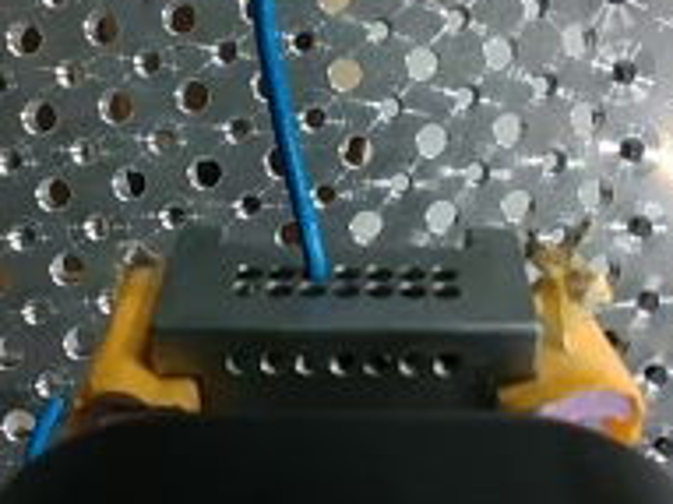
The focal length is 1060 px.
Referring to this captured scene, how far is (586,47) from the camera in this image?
0.947ft

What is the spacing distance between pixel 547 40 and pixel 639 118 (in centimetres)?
3.3

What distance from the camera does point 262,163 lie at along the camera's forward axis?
0.292 m

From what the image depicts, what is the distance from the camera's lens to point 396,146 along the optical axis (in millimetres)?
292

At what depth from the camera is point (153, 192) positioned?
0.960 feet

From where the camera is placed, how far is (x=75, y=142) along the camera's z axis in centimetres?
29.2

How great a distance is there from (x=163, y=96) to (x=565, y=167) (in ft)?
0.367

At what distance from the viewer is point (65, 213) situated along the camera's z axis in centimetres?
29.3

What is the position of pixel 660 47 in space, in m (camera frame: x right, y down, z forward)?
(0.088, -0.056, 0.289)

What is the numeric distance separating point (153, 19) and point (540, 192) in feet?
0.379

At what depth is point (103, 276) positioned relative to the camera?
295mm

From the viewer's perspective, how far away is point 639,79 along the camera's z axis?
11.40 inches

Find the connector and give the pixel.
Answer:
[347, 297]

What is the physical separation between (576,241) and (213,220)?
0.327ft

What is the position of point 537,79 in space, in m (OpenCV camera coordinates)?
(0.055, -0.047, 0.289)
